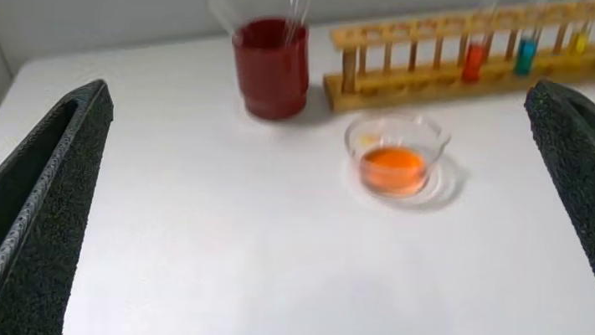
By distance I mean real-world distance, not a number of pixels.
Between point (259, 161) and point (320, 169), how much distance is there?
6.1cm

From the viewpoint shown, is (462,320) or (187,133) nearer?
(462,320)

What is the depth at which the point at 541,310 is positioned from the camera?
1.294ft

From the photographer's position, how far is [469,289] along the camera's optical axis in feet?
1.35

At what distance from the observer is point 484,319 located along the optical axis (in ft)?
1.29

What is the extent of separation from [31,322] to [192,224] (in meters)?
0.40

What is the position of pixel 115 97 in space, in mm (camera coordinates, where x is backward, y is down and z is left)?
(-638, -84, 218)

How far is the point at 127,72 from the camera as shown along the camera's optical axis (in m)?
0.68

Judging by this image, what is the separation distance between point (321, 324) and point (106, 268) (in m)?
0.18

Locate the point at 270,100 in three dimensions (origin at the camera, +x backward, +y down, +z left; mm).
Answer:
(-565, -72, 28)

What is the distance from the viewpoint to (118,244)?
1.518 ft

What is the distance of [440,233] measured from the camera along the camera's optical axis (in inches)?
17.80

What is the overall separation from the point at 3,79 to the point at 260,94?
43.4 cm

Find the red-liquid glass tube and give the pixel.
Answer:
(475, 59)

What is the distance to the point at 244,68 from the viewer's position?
1.818 feet

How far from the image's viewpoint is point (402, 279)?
1.384ft

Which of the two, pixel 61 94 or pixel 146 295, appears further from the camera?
pixel 61 94

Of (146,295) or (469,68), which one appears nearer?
(146,295)
